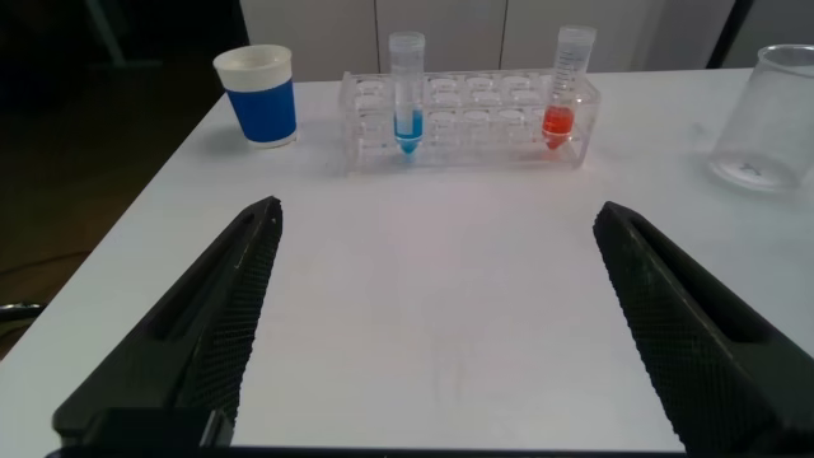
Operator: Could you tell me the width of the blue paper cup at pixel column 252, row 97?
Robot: 6.4 centimeters.
